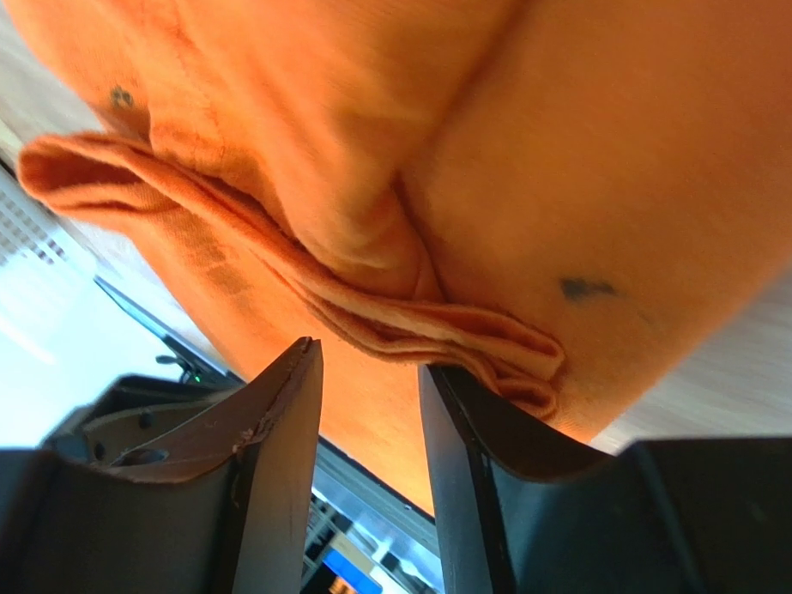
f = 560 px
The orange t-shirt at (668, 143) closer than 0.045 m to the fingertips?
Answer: no
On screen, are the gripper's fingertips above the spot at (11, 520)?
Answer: yes
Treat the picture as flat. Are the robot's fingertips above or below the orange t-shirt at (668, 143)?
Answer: below
